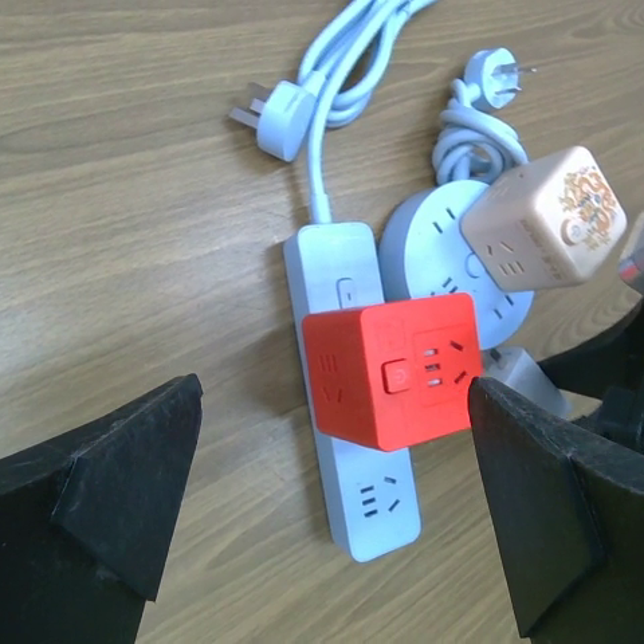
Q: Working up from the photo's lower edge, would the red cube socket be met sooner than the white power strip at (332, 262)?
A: yes
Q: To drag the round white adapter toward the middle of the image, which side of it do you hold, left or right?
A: left
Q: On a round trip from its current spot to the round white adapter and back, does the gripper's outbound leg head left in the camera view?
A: no
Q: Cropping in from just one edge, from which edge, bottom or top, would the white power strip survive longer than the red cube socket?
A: bottom
